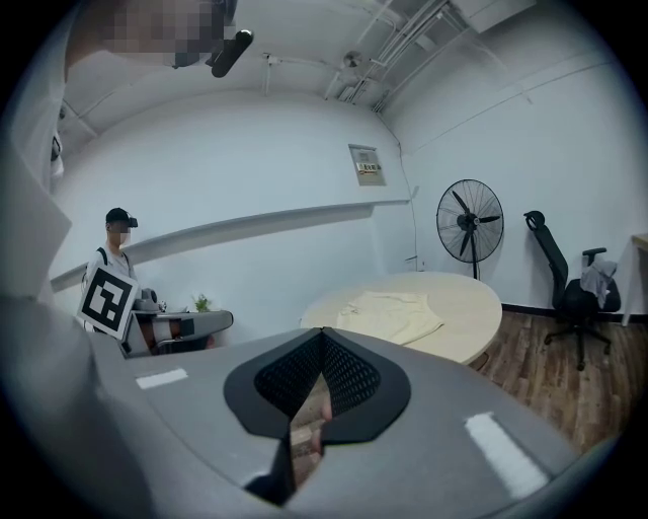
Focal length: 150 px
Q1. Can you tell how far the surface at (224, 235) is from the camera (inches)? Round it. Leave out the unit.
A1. 49

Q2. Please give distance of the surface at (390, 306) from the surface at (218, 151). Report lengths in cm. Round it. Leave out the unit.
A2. 181

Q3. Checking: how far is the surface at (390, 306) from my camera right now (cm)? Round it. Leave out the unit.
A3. 68

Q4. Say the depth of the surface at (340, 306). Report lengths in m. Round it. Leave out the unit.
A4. 0.83

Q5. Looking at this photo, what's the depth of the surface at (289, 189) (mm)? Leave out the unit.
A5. 1319

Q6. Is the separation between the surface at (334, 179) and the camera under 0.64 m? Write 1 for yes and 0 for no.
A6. 0

